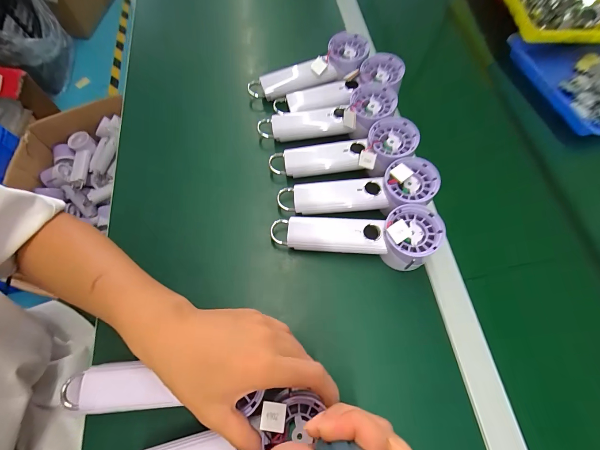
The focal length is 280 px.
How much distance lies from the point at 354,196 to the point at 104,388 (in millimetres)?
331

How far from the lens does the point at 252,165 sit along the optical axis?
0.972m

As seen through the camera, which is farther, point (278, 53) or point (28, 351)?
point (278, 53)

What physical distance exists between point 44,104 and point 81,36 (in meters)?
0.547

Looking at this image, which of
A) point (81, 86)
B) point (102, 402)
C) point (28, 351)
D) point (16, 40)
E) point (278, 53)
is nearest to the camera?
point (102, 402)

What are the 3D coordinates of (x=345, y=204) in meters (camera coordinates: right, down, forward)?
(0.059, -0.027, 0.355)

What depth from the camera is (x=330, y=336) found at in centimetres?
32.7

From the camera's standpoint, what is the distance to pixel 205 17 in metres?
1.044

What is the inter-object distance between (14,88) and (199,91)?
0.652m

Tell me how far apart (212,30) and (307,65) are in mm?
856

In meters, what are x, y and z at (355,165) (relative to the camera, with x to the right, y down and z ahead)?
(0.076, -0.081, 0.375)

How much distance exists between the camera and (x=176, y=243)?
1128 millimetres

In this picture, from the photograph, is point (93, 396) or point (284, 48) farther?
point (284, 48)

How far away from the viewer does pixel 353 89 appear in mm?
401

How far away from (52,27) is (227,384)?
69.93 inches

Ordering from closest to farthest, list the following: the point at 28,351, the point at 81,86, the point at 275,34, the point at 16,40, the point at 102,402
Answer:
the point at 102,402 → the point at 28,351 → the point at 275,34 → the point at 16,40 → the point at 81,86

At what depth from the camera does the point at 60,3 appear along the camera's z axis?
1.320 metres

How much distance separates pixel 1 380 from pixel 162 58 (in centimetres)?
156.5

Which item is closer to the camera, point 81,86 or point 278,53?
point 278,53

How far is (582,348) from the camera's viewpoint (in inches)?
31.58

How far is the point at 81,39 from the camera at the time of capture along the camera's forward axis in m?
1.418

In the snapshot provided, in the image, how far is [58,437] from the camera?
0.319 metres

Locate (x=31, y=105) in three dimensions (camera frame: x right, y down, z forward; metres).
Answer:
(-1.142, -0.509, 1.182)
